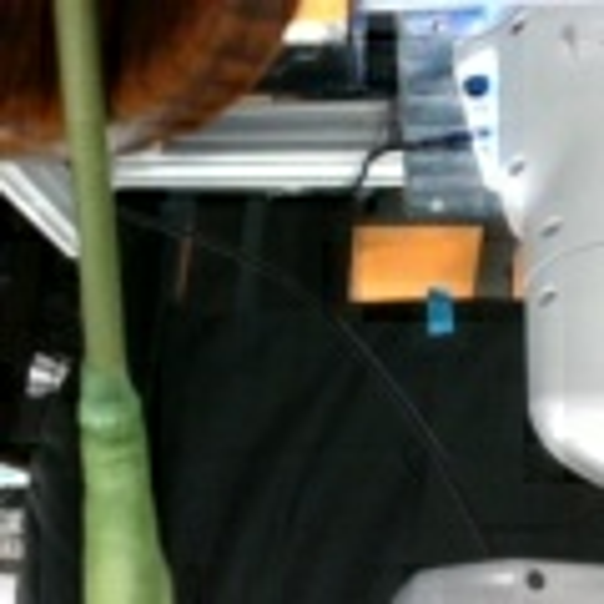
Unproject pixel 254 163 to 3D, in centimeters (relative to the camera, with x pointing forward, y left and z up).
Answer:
(63.0, 5.9, 13.4)

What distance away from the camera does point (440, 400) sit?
3.744 feet

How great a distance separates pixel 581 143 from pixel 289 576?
0.89 m

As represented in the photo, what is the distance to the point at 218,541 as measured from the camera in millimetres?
1132

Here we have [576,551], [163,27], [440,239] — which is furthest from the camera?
[440,239]

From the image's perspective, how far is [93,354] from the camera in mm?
92

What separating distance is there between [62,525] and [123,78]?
88.9cm

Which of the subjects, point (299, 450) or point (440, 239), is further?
point (440, 239)

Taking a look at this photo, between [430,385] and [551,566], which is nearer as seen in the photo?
[551,566]

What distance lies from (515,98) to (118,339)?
0.36 meters

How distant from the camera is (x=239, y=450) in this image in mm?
1159

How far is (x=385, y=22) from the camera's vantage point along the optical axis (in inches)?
25.02

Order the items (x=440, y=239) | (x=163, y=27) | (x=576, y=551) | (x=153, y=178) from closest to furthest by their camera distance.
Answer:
(x=163, y=27)
(x=153, y=178)
(x=576, y=551)
(x=440, y=239)

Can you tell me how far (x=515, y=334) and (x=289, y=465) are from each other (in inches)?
15.48

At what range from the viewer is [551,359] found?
373 millimetres

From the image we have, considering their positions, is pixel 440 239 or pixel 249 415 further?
pixel 440 239

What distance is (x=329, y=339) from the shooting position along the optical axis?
3.875 feet

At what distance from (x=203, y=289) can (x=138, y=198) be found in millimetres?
731

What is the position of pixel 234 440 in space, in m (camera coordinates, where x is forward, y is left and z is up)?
(1.163, 0.140, -0.175)

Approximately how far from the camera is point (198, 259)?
6.603ft

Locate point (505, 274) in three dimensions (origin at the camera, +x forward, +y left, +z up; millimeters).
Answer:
(2442, -574, 164)

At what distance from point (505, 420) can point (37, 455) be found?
2.106 ft

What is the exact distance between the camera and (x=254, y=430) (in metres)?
1.16
